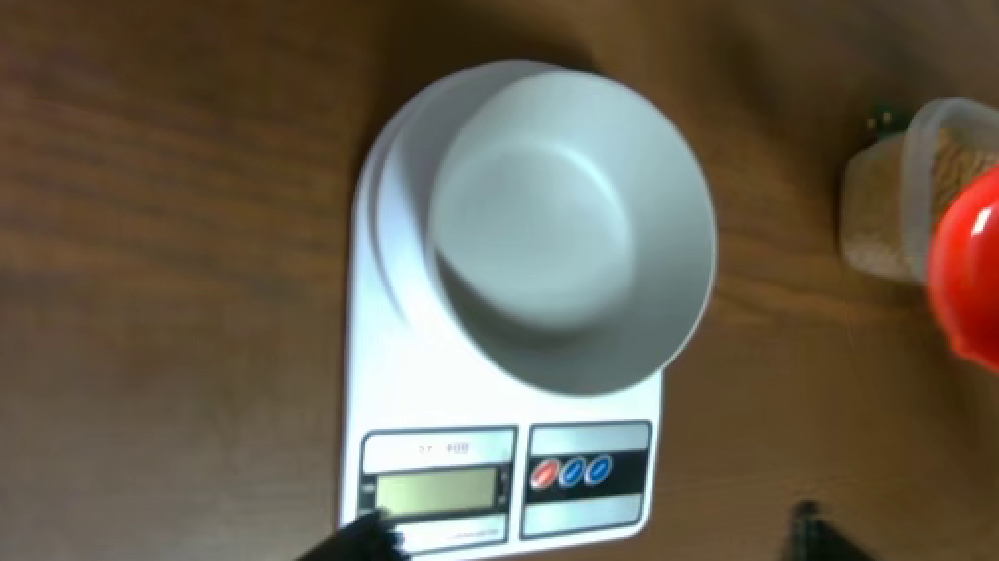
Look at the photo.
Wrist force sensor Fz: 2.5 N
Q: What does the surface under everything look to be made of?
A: It looks like wood, with a visible brown grain.
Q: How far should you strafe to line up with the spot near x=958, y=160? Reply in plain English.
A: About 22.9cm right.
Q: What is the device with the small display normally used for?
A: It's a kitchen scale, used for weighing food or ingredients.
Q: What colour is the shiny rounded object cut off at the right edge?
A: It's bright red.
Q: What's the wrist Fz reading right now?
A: The wrist Fz reading is 2.5 N.
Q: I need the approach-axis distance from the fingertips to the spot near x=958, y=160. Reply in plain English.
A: About 34.1cm, forward only.
